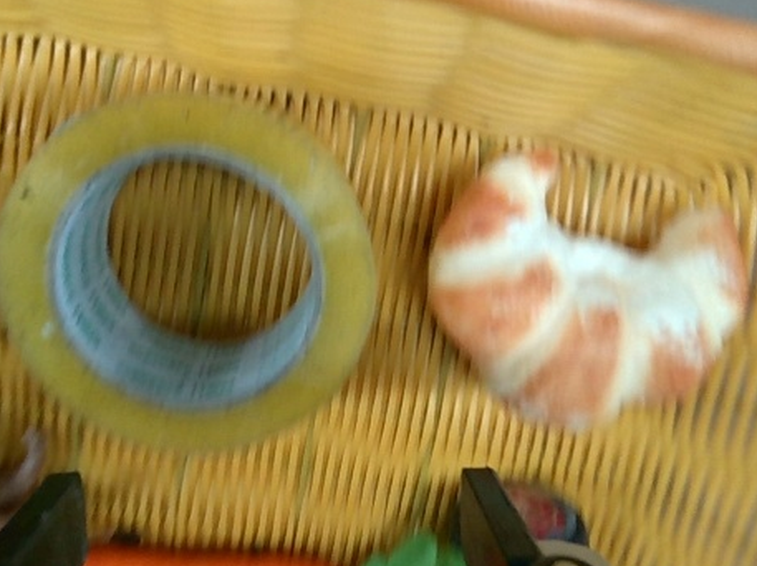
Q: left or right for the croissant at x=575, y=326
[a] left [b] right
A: [b]
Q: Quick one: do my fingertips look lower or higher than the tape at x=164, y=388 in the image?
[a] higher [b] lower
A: [b]
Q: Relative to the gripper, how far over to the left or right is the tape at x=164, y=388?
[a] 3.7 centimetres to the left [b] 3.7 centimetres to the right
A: [a]
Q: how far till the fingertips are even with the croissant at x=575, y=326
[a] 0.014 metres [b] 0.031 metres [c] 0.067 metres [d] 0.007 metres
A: [b]
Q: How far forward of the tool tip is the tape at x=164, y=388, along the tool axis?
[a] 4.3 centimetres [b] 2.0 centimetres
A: [a]
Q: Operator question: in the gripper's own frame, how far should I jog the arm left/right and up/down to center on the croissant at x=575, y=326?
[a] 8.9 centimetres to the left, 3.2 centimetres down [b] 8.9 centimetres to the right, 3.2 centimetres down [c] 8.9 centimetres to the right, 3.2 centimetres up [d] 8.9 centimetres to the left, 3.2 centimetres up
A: [c]
